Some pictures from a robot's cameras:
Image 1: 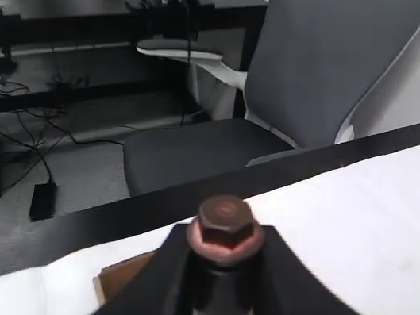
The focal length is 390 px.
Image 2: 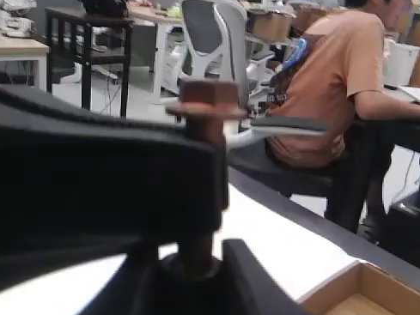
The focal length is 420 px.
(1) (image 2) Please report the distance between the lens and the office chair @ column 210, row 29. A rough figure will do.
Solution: About 256 cm.
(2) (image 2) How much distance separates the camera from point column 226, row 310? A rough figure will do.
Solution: About 10 cm.
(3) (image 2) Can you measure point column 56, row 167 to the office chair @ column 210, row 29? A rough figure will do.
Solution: About 258 cm.
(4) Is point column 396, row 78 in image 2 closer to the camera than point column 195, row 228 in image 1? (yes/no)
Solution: No.
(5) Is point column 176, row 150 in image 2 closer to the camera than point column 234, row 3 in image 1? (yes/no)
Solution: Yes.
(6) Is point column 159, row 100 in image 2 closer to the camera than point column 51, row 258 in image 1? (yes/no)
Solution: No.
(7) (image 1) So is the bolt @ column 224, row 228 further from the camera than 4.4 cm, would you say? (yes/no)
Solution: Yes.
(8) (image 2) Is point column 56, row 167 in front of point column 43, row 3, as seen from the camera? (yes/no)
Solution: Yes.
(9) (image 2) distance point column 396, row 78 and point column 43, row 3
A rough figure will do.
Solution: About 449 cm.
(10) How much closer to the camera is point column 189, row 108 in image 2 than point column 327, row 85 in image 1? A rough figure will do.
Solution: 78 cm.
